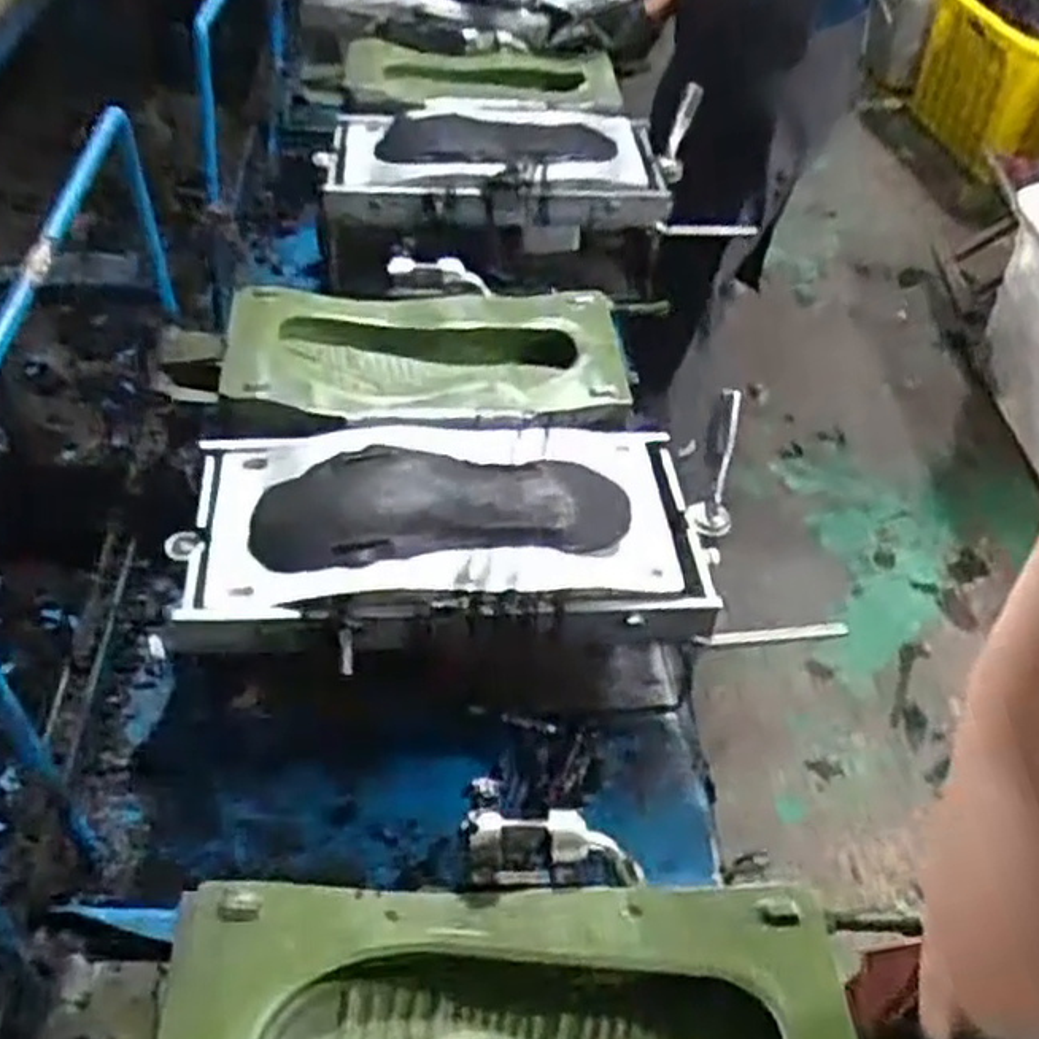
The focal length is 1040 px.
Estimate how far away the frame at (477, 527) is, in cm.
80.8
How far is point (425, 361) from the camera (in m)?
0.93
